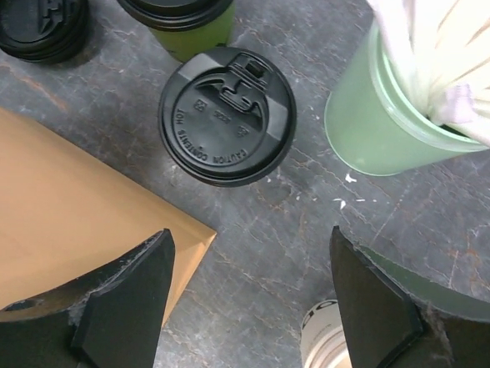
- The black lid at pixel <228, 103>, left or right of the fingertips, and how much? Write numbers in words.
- left by fifteen millimetres
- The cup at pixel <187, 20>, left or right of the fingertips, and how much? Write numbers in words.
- left by forty-three millimetres
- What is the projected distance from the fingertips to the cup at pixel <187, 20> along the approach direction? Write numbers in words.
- one hundred fifty-six millimetres
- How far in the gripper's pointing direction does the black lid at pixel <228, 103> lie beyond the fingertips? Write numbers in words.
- one hundred six millimetres
